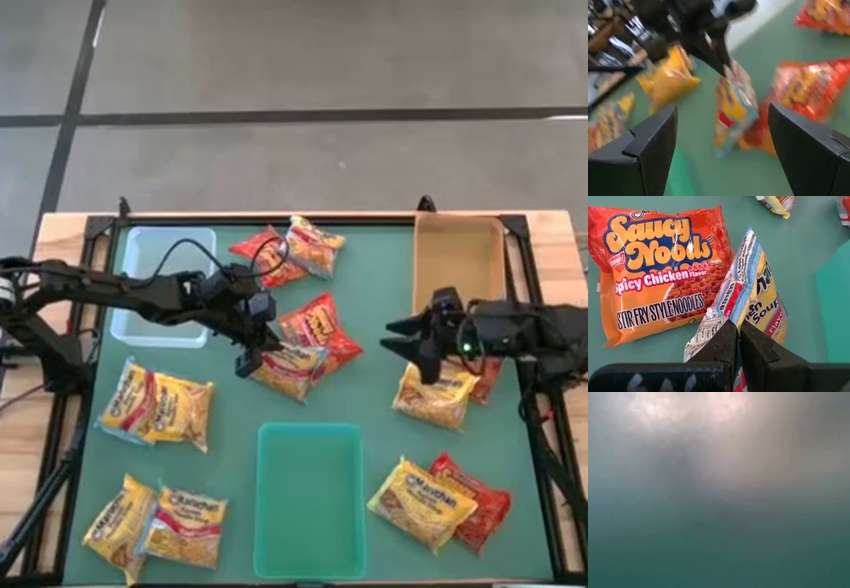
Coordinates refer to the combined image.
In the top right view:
The remaining forward travel before the fingers are even with the held packet seen at column 732, row 105 is 15.5 centimeters.
Measured left/right from the fingertips, the held packet seen at column 732, row 105 sits 2.0 centimeters to the right.
